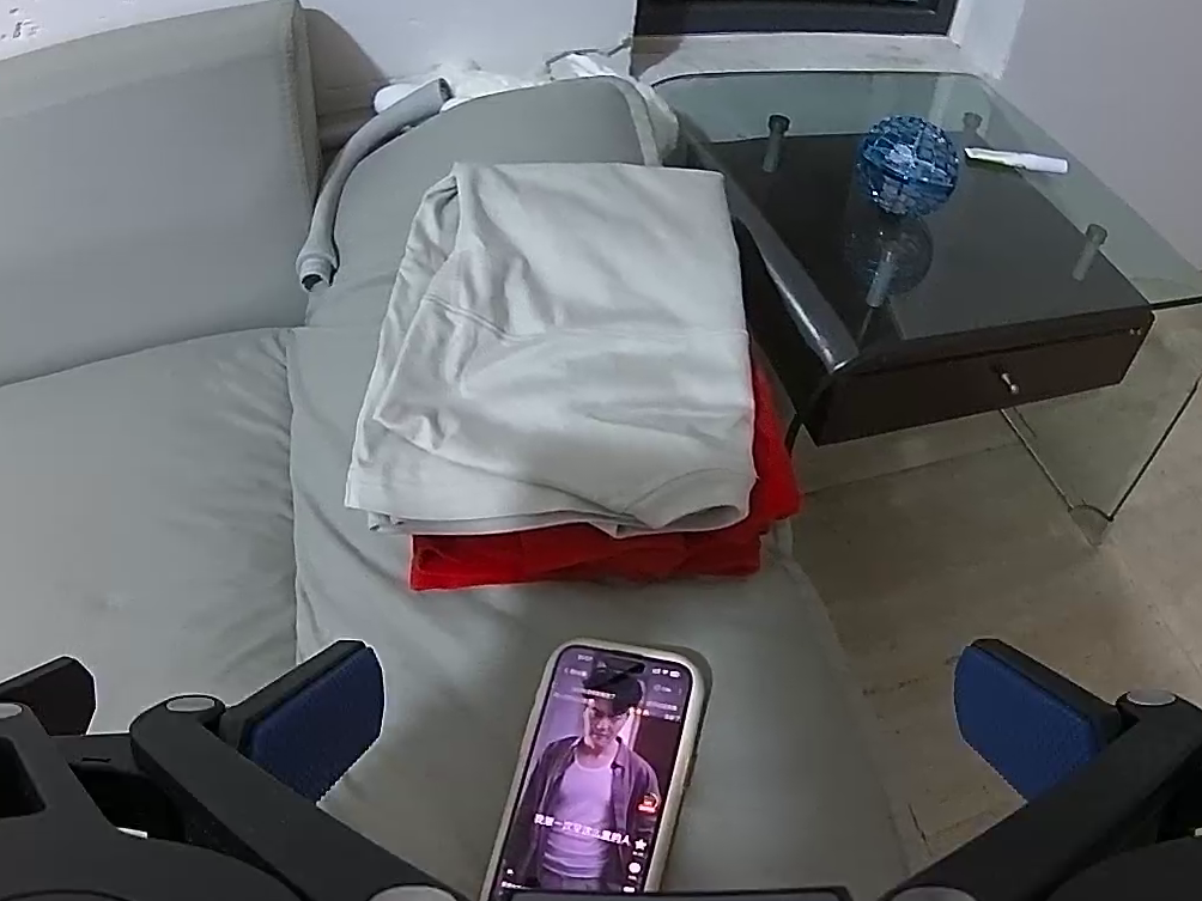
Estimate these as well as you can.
Of the phone and the blue ball, how many sit further right in the photo than the blue ball: none or one?
(1) none
(2) one
Answer:
1
Could the gripper sweep through the whole left half of the photo and hit the blue ball?
(1) no
(2) yes
Answer:
1
Suppose a depth-based mist overlay is applied to the picture. Which of the phone or the blue ball would be hidden less by the mist?
(1) the phone
(2) the blue ball
Answer:
1
To bring the camera into contact with one of the blue ball or the phone, which needs more travel?
(1) the phone
(2) the blue ball
Answer:
2
